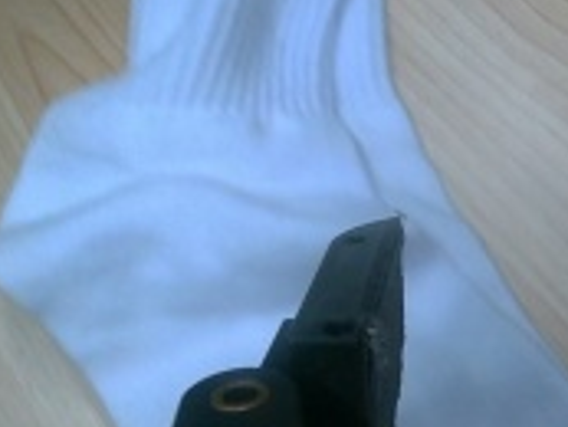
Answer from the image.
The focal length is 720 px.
Which is nearer to the camera, would you say: the surface at (228, 195) or the surface at (333, 349)? surface at (333, 349)
Which is nearer to the camera, would you say: the surface at (553, 261) or the surface at (247, 80)? surface at (553, 261)
What's the distance to the white fabric at pixel (228, 136) from the camera position? Report lengths in cm. No need to be exact. 19
